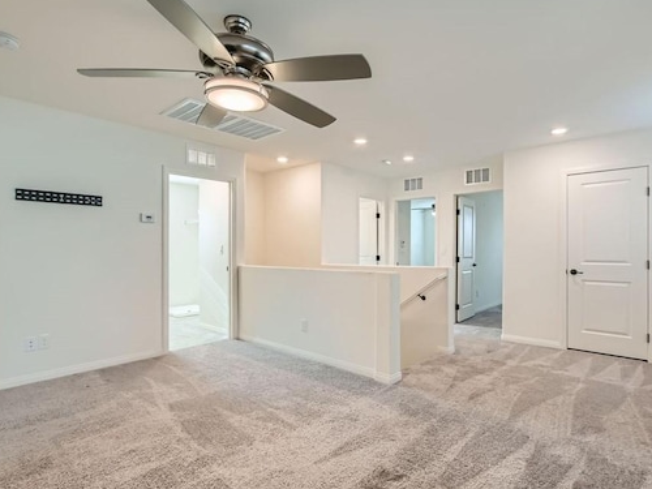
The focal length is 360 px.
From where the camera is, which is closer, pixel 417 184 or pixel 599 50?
pixel 599 50

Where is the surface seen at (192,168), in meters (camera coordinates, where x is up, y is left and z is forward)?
(0.92, 1.62, 4.43)

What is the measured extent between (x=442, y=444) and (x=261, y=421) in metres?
1.21

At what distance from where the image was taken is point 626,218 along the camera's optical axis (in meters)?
3.96

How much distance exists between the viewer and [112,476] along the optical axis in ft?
6.28

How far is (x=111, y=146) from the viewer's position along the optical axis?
12.4ft

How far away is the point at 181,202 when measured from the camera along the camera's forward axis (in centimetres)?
740

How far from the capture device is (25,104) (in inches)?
130

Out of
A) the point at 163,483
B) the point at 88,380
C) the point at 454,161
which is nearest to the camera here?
the point at 163,483

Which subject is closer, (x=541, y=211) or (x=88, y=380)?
(x=88, y=380)

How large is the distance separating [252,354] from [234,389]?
1045 millimetres

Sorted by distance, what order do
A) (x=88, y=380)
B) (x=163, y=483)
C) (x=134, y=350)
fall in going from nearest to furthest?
(x=163, y=483)
(x=88, y=380)
(x=134, y=350)

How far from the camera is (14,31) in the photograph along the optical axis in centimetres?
221

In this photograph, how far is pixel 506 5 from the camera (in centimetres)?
191

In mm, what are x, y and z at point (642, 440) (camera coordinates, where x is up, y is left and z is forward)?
(-1230, -1990, 2240)

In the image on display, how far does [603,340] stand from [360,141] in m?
3.64

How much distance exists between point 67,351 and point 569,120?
17.7 ft

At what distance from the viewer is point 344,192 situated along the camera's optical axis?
19.4 ft

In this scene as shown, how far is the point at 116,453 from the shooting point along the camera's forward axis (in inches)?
84.0

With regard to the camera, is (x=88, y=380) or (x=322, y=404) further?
(x=88, y=380)

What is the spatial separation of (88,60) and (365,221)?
17.4 ft

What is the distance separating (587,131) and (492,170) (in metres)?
1.60

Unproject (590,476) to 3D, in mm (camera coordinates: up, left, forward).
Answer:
(-1226, -1395, 1882)
